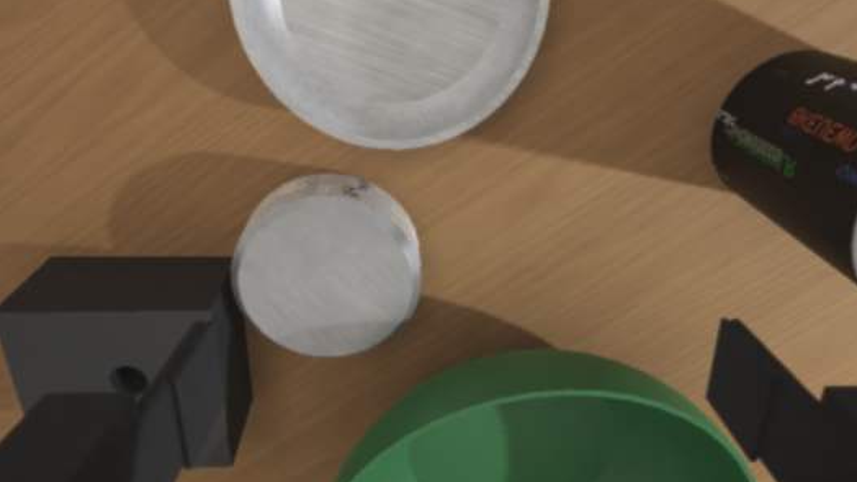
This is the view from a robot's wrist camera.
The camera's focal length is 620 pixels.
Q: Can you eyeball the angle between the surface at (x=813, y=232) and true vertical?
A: 1°
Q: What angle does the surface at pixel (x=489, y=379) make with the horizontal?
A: 81°
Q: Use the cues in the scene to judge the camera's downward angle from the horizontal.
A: 63°
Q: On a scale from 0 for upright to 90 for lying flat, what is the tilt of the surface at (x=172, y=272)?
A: 0°
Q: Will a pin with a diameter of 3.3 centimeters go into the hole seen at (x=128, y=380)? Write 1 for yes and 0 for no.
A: 0
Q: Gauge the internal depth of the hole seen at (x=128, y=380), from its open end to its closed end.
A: 1.5 centimeters
